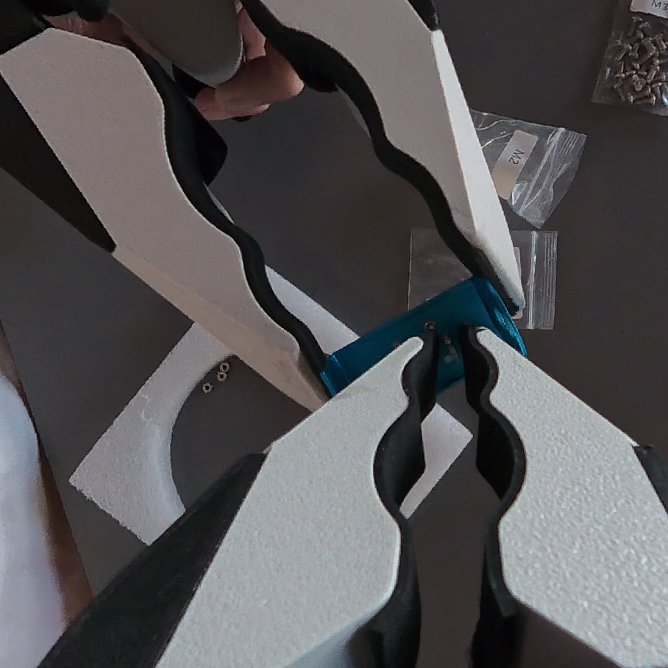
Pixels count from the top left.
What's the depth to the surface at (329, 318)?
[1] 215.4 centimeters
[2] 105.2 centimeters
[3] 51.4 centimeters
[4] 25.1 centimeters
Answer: 4
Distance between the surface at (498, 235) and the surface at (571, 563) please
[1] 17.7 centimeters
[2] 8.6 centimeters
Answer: 2
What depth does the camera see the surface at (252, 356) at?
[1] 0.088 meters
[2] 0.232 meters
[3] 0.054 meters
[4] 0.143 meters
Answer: 4
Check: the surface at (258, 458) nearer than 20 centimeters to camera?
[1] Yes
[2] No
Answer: 1
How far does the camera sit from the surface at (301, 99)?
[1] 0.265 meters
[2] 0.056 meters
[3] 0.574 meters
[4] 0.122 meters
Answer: 1
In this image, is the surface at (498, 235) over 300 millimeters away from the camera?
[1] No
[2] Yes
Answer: 1
